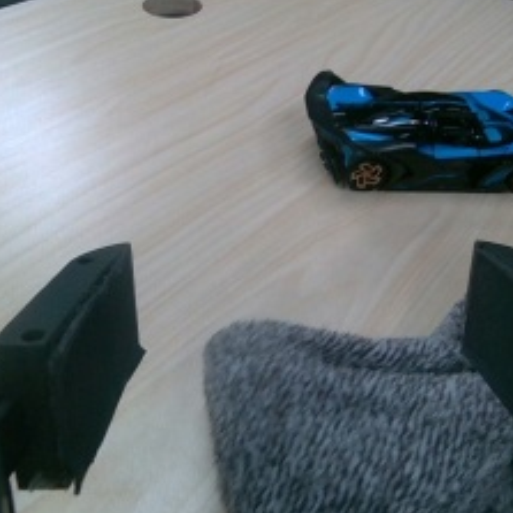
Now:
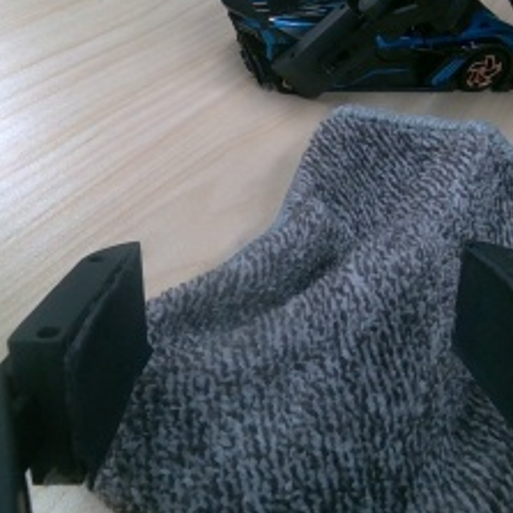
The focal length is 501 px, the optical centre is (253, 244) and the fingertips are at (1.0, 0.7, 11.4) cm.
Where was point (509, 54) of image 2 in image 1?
out of view
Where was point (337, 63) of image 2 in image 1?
[402, 171]
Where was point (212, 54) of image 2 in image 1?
[299, 150]
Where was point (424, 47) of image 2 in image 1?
[477, 158]
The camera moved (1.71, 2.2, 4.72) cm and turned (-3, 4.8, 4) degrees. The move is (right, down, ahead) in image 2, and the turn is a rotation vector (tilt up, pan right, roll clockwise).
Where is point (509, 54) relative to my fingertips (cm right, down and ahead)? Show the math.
Same point in image 1: out of view, so can't triangulate
Depth ~ 23.1 cm
Right of the camera ~ 11.9 cm
Down from the camera ~ -8.9 cm
Offset = (right, down, depth) - fingertips = (11.9, -8.9, 23.1) - (1.0, 0.7, 11.4) = (10.9, -9.6, 11.7) cm
Between the fingers? no
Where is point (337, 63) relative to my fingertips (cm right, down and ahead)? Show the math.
Same point in image 1: (402, 171)
Lens distortion: small
Corrected for the turn = (402, 171) rotated by (3, -4.8, -4) degrees = (352, 137)
Shift in y = 137 - 63 = 74 px
Pixels from centre = 137 - 244 = -107 px
Depth = (focal length * move down - pixels from centre * move ahead) / shift = (501 * 2.2 - (-107) * 4.72) / 74 = (1102.2 - (-505.04)) / 74 = 1607.24 / 74 = 21.7 cm
Right of the camera = (x - centre x) * depth / focal length = (337 - 253) * 21.7 / 501 = 3.6 cm
Down from the camera = (y - centre y) * depth / focal length = (63 - 244) * 21.7 / 501 = -7.8 cm
Offset = (right, down, depth) - fingertips = (3.6, -7.8, 21.7) - (1.0, 0.7, 11.4) = (2.6, -8.5, 10.3) cm
Between the fingers? no
